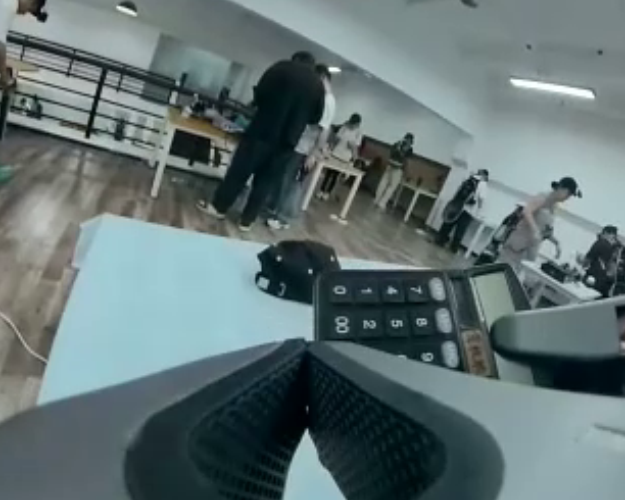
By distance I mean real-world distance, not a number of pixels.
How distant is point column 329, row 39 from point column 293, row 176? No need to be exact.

About 2.1 metres.

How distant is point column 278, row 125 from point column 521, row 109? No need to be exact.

About 4.9 metres.

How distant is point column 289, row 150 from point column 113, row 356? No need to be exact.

About 2.3 metres.

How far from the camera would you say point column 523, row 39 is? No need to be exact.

That's 3.1 metres.

